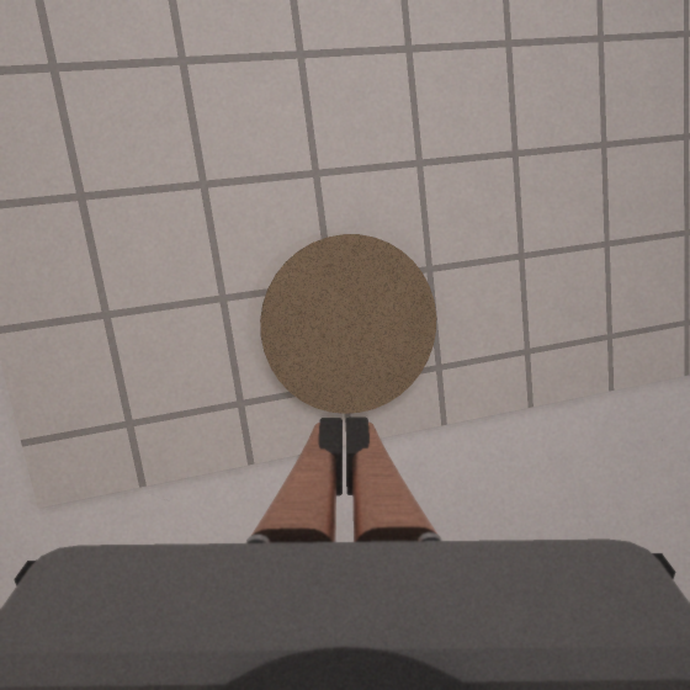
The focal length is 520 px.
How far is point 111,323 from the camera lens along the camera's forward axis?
254 mm

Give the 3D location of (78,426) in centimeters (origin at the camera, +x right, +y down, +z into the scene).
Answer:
(-13.2, 4.1, 25.8)

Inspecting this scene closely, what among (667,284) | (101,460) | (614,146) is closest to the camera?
(101,460)

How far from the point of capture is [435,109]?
10.70 inches

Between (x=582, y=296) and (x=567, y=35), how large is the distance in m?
0.14

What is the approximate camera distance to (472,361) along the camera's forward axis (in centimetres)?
29.9

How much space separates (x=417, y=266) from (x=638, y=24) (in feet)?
0.61

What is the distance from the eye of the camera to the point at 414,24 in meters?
0.26

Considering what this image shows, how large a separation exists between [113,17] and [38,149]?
2.68 inches

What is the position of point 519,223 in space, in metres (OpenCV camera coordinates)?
(0.098, -0.068, 0.292)

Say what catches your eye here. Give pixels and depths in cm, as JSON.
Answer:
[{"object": "coaster", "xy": [348, 323], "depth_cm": 27.5}]

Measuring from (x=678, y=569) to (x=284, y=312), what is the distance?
0.33 meters

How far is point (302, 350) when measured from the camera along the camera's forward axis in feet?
0.89

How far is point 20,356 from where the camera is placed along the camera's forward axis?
9.73 inches

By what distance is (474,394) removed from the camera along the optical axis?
0.994ft

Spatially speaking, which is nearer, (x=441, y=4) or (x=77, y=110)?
(x=77, y=110)

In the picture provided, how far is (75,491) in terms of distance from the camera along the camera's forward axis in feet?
0.86

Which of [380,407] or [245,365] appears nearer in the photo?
[245,365]
